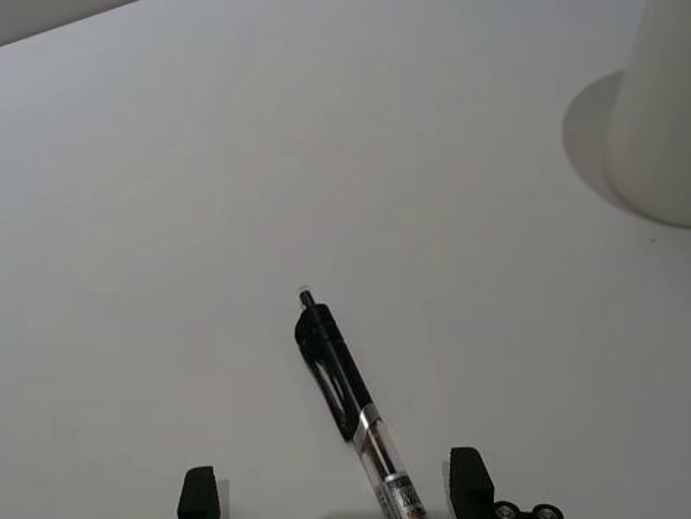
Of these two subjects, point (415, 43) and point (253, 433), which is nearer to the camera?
point (253, 433)

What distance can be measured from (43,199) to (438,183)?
0.171 meters

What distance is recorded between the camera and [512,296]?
216 millimetres

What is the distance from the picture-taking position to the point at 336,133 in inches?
10.17

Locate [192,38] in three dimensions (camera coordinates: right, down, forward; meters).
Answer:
(-0.081, -0.116, 0.302)

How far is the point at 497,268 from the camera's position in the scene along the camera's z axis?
22.2cm

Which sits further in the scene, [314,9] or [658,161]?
[314,9]

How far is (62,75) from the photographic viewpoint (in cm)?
29.2

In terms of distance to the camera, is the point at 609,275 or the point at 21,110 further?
the point at 21,110

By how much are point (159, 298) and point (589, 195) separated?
176 mm

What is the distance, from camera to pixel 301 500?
18.0cm

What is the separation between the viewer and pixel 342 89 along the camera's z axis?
273 millimetres

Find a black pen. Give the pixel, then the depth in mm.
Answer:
(345, 392), 188 mm

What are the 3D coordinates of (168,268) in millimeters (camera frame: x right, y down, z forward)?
(-70, 4, 223)

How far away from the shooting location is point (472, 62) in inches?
11.05

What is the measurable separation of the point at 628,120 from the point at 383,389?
131 mm

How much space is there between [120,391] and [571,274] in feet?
0.560

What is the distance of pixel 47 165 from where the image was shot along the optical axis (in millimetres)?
256
